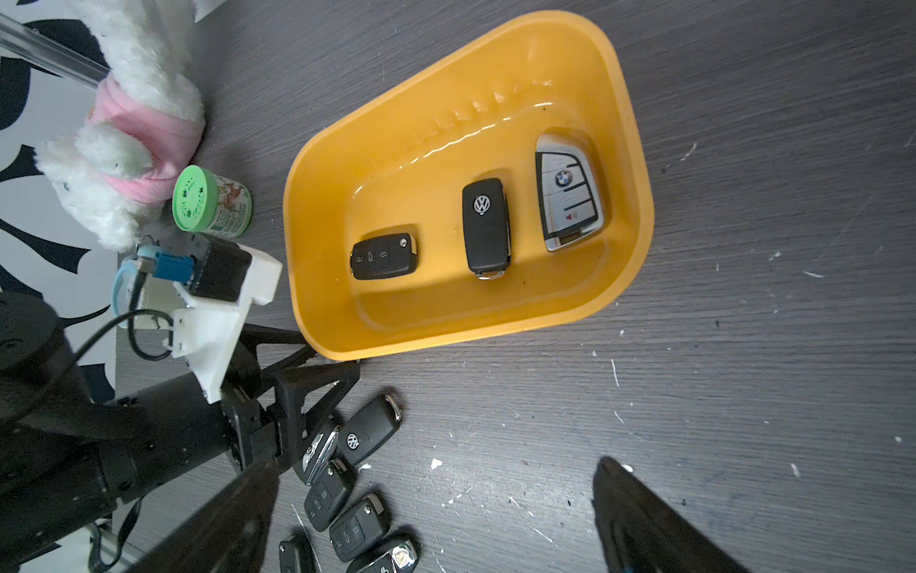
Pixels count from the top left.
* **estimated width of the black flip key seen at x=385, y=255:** 34 mm
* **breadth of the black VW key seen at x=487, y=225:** 34 mm
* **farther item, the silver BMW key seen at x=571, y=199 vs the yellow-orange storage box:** the yellow-orange storage box
